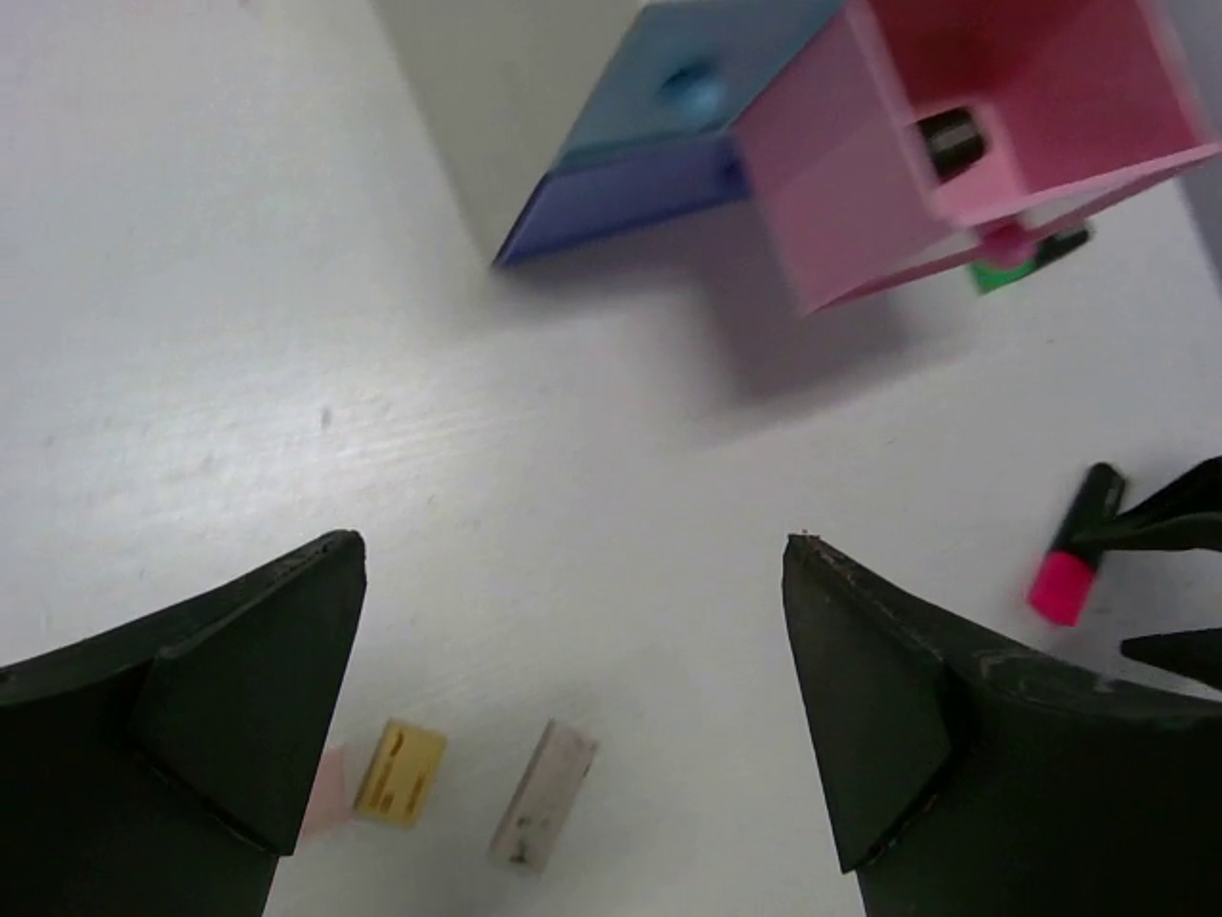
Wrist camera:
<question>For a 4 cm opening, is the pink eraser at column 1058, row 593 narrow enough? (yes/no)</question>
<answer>Yes.</answer>
